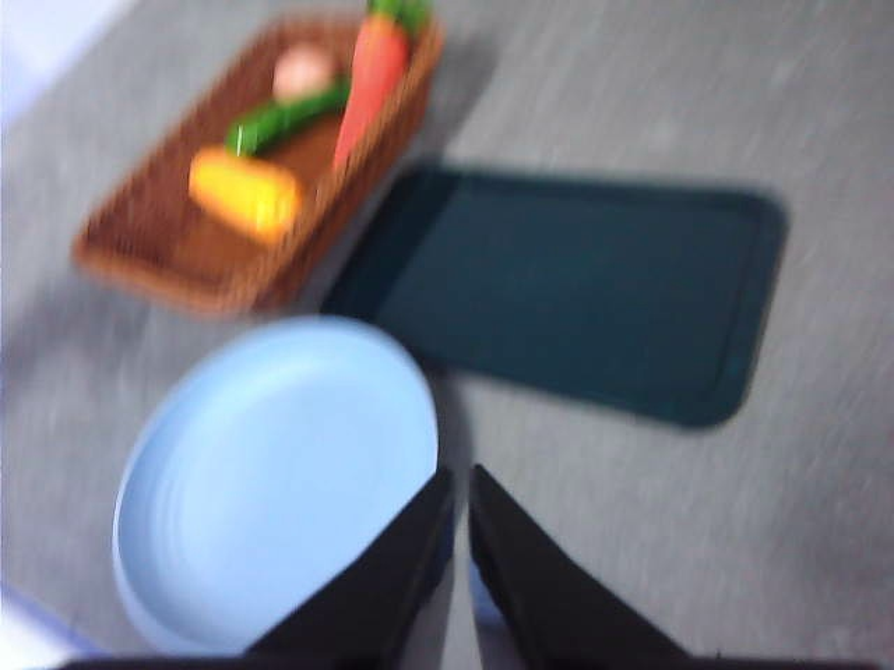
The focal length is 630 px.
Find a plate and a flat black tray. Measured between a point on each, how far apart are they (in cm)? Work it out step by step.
Plate: pixel (280, 461), depth ≈ 38.7 cm
Flat black tray: pixel (572, 286), depth ≈ 38.0 cm
Gap in the image plane ≈ 20.8 cm
Depth gap = 38.7 - 38.0 = 0.7 cm
Distance = √(gap in the image plane² + depth gap²) = √(20.8² + 0.7²) = 20.8 cm
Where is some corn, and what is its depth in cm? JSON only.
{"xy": [245, 193], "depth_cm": 46.0}
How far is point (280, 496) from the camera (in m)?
0.374
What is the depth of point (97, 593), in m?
0.380
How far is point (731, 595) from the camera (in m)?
0.277
